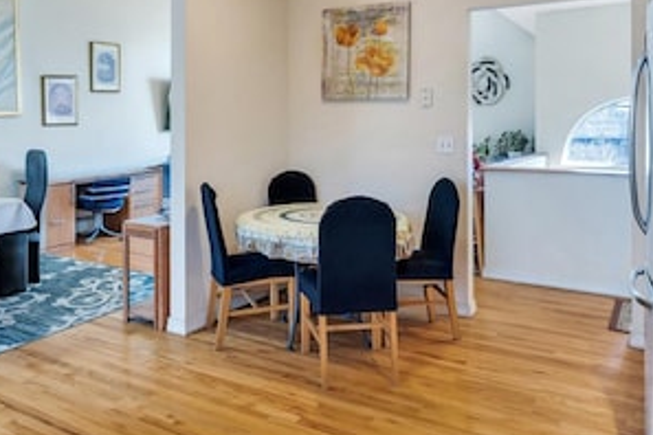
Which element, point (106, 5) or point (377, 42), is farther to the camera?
point (106, 5)

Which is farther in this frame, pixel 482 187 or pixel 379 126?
pixel 482 187

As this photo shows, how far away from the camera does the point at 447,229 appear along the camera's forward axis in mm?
3612

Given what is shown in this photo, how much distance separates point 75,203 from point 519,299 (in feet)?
15.3

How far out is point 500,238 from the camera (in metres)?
5.13

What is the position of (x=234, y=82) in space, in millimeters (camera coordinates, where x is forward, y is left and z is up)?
(3969, 683, 997)

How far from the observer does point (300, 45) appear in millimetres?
4529

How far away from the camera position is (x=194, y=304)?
3840mm

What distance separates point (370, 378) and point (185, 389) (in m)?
0.97

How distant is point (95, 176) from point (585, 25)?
218 inches

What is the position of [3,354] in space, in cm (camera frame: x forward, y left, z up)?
(340, 193, -79)

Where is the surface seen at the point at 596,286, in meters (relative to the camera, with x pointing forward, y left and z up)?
(4.79, -2.10, -0.49)

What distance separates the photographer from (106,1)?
21.6ft

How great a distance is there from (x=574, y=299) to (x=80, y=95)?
5535 millimetres

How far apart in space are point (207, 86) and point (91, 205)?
3.20m

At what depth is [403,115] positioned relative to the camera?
13.9 feet

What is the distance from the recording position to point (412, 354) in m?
3.58

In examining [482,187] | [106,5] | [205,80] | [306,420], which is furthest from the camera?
[106,5]

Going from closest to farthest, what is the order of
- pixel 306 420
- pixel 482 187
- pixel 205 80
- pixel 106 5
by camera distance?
1. pixel 306 420
2. pixel 205 80
3. pixel 482 187
4. pixel 106 5

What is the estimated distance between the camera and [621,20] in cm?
527

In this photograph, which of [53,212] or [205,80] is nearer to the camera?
[205,80]

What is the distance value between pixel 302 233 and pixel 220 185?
95 centimetres

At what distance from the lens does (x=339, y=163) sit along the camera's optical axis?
4528mm
